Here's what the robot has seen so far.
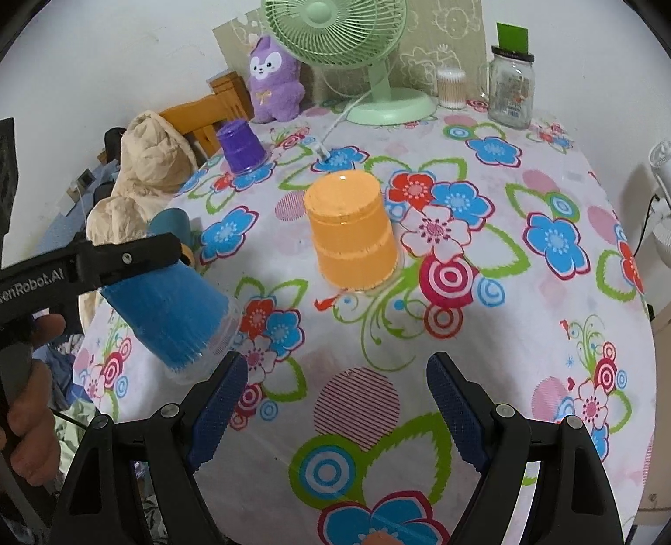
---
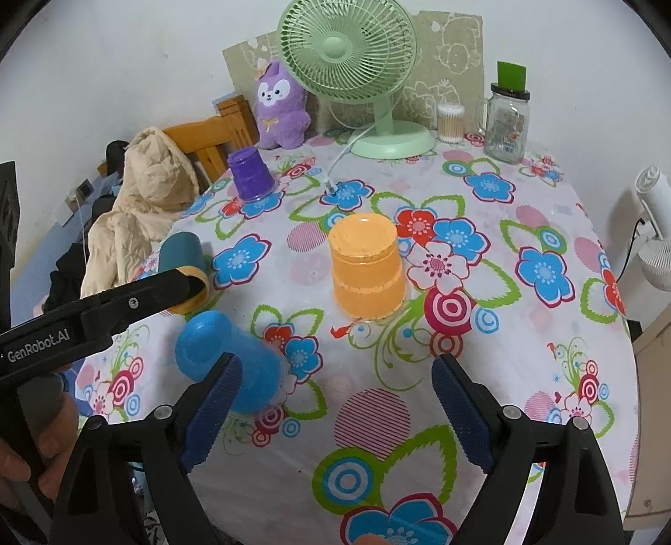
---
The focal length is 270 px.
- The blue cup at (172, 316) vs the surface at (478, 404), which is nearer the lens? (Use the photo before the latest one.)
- The closer one is the surface at (478, 404).
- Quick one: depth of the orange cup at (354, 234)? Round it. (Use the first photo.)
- 0.17 metres, roughly.
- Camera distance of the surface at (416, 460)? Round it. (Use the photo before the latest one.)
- The surface at (416, 460) sits about 0.13 metres away.
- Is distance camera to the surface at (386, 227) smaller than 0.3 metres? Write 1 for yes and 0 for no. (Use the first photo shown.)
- 1
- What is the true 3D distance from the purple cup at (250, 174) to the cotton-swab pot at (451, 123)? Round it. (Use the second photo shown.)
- They're about 0.38 metres apart.
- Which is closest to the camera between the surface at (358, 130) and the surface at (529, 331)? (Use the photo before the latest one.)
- Closer: the surface at (529, 331)
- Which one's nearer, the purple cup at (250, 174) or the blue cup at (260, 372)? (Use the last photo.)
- The blue cup is closer.
